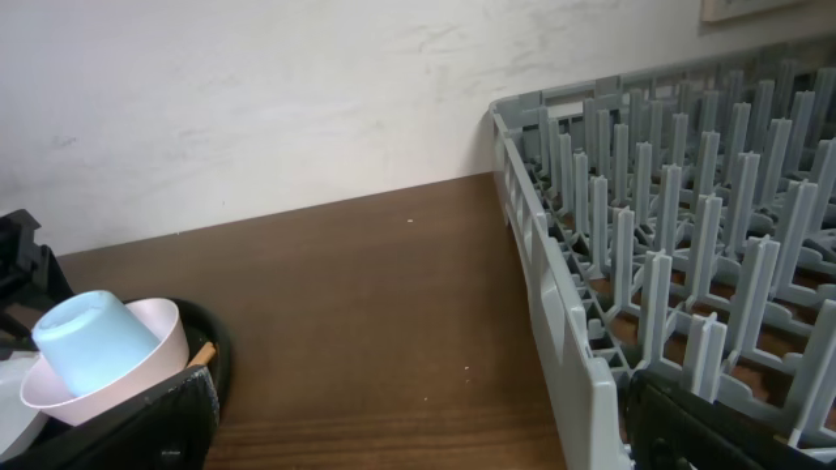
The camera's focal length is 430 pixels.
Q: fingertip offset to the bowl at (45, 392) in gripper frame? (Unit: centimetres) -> The bowl at (45, 392) is 28.9 cm to the left, 17.8 cm down and 17.3 cm forward.
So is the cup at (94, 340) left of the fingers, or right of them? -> Left, judging by the image.
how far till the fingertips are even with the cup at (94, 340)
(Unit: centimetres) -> About 18.7 cm, forward only.
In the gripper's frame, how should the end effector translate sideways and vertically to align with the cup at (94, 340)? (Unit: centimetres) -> In gripper coordinates, pointing the fingers straight at the cup at (94, 340) calls for a shift of 24.8 cm to the left and 13.8 cm down.
